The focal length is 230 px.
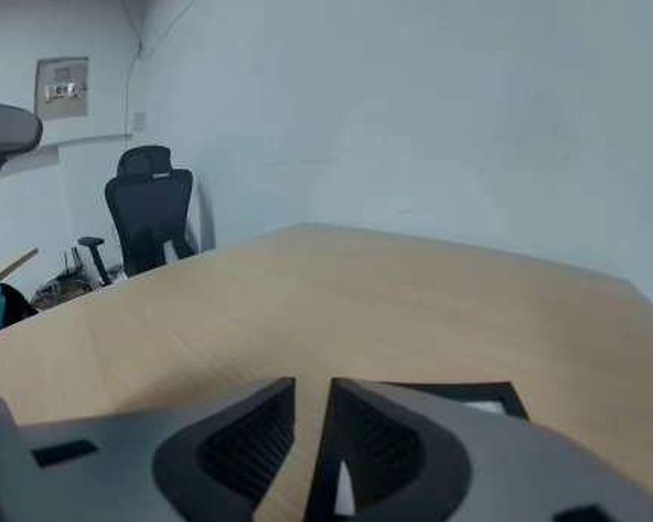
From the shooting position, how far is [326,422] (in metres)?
0.153

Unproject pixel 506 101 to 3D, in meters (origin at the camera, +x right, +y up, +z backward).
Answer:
(0.407, 0.362, -0.387)

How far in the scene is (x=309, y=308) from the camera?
0.306 meters

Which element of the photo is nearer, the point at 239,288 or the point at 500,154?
the point at 239,288

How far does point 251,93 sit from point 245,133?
0.522ft

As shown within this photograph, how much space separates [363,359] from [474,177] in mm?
516

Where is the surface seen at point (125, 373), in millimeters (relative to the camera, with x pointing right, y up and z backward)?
(-207, -115, -174)

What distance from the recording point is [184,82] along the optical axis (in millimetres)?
956

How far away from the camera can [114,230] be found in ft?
4.825

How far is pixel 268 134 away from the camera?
0.783 m

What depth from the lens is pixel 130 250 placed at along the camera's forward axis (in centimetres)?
84.7

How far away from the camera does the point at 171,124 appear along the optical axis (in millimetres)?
1128

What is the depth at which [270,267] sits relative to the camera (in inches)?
17.36

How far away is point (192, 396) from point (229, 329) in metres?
0.099

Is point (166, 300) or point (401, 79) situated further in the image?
point (401, 79)

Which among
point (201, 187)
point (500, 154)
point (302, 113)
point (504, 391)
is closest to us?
point (504, 391)

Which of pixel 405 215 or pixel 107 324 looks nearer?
pixel 107 324

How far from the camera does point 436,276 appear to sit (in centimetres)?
39.4

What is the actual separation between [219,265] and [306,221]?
16.77 inches

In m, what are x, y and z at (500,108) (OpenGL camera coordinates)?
(0.396, 0.347, -0.401)

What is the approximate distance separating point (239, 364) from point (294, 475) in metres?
0.118

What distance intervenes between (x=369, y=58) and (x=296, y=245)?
1.823 ft

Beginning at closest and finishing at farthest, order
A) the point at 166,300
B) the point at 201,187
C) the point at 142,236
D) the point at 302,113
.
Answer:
the point at 166,300
the point at 302,113
the point at 142,236
the point at 201,187
